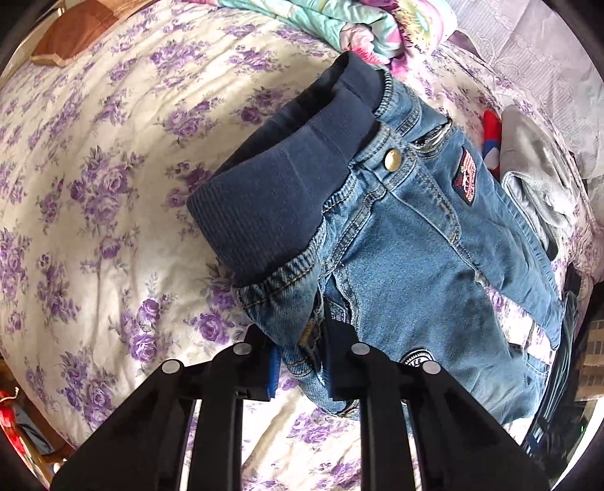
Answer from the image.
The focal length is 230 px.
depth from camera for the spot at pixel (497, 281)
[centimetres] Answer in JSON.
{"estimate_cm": 19.0}
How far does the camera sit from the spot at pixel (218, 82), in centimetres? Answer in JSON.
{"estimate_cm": 16.4}
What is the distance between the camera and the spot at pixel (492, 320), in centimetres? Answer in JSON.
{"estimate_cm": 17.5}
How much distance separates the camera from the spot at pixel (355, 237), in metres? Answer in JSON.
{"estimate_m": 0.148}
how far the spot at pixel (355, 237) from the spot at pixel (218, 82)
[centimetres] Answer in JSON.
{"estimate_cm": 18.5}
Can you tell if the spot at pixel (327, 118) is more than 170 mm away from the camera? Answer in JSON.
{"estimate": false}
